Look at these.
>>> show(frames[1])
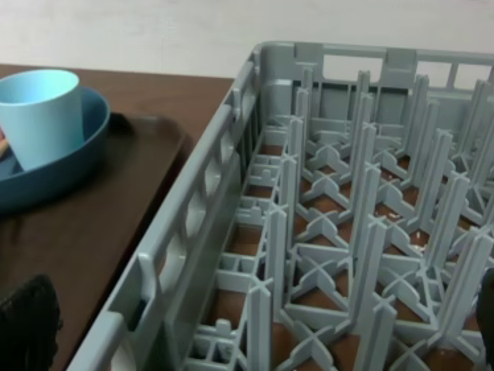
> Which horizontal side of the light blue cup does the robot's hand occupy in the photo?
right
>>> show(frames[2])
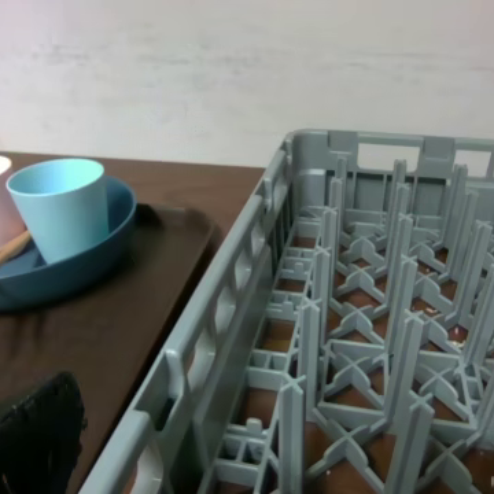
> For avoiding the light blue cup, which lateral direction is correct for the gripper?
right
